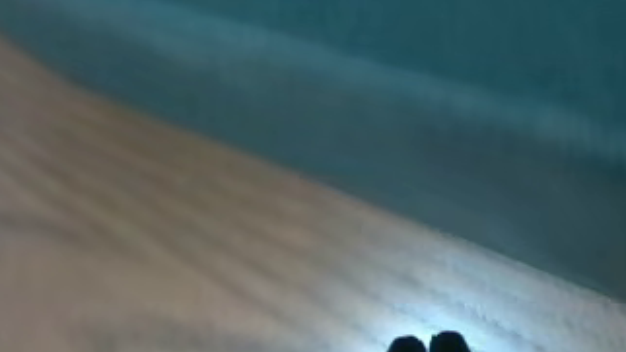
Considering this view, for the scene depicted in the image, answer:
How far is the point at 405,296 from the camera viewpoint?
17.7 cm

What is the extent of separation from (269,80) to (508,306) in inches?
3.64

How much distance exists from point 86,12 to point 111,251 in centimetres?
13.8

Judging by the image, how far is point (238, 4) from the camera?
9.7 cm

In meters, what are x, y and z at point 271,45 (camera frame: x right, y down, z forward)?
(-0.006, -0.019, 0.094)

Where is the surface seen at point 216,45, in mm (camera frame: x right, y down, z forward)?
(-15, -21, 104)

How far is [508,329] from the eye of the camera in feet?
0.524

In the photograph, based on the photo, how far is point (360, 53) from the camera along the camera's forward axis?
0.084 metres

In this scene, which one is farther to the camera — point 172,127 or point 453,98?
point 172,127

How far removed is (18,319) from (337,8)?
0.235 m

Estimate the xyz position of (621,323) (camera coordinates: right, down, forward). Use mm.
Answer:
(75, 36, 144)

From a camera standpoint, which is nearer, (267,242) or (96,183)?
(267,242)

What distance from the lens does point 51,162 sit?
0.270 meters

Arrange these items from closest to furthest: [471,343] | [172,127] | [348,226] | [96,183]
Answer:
[471,343] → [348,226] → [172,127] → [96,183]

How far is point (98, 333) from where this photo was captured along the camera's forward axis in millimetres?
247

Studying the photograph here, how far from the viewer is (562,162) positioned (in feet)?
0.249

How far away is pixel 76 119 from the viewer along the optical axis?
26.3cm

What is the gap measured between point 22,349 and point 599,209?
0.246 meters

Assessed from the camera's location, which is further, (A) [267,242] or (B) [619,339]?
(A) [267,242]

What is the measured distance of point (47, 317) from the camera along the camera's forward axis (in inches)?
10.38

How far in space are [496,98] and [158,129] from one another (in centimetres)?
18.1

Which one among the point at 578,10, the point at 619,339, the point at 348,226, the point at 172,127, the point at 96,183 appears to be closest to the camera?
the point at 578,10

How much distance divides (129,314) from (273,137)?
0.354ft
